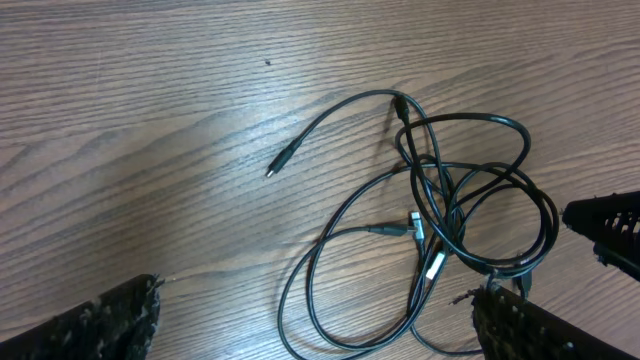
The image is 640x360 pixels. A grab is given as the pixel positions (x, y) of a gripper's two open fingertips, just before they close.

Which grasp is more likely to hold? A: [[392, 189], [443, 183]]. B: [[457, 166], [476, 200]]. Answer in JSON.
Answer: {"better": "A", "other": "slips"}

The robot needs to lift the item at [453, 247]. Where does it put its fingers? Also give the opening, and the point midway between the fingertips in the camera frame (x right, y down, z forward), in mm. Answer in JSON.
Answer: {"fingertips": [[404, 195], [435, 190]], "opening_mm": 35, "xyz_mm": [96, 12, 316]}

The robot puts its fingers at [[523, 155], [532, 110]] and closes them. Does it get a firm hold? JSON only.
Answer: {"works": false, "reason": "slips"}

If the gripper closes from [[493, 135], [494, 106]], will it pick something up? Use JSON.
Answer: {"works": true}

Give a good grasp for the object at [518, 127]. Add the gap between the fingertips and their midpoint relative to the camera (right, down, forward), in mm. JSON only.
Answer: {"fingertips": [[482, 134], [487, 106]], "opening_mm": 30, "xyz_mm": [171, -63, 337]}

